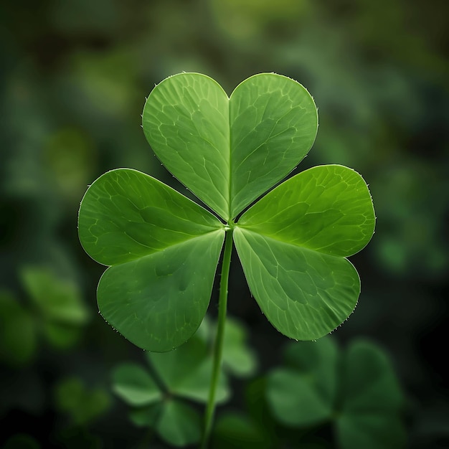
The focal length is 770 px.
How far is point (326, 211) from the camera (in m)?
0.10
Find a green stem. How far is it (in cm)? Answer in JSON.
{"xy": [218, 338], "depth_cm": 9.9}
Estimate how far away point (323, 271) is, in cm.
9.6
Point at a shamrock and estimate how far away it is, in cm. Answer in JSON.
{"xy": [227, 183], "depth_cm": 9.8}
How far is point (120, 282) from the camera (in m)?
0.10
